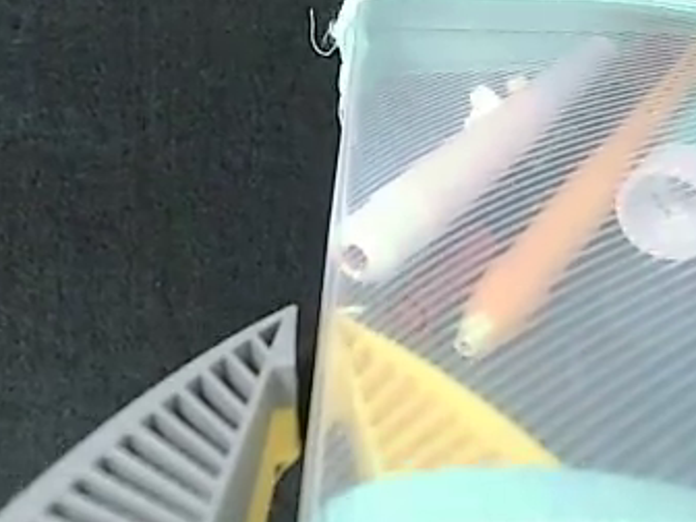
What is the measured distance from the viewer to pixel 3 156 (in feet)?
0.859

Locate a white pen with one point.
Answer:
(473,162)

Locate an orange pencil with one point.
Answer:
(587,204)

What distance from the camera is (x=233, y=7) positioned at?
255 mm

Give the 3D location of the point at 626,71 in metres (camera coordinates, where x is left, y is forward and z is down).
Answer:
(-0.070, 0.235, -0.048)

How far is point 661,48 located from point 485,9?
4.7 centimetres

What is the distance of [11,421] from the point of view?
0.272 meters

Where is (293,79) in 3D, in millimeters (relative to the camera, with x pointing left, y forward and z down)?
(15, 257, -50)

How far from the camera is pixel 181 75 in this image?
0.258m

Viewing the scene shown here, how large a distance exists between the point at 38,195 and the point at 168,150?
0.039m

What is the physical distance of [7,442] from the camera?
0.895ft

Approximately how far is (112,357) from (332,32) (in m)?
0.110

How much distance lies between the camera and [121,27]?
0.841 feet

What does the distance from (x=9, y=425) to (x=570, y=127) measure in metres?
0.175

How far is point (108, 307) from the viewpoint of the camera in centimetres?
26.7

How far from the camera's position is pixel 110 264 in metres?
0.265

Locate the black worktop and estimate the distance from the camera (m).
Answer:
[27, 13], 0.256 m
